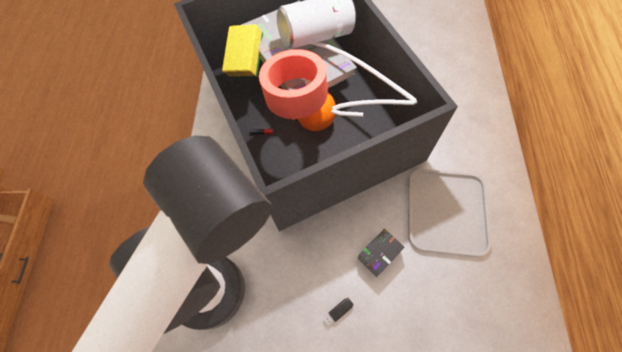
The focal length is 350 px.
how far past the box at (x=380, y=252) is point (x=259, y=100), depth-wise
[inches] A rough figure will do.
7in.
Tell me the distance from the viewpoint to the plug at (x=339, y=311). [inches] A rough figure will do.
21in.
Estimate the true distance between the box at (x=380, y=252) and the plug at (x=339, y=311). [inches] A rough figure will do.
4in.
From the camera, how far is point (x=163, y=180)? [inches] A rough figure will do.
13in.
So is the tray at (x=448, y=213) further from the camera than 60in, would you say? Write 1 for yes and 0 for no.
0
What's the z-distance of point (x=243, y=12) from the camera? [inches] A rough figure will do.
26in.
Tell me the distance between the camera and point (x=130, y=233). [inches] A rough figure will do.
61in.
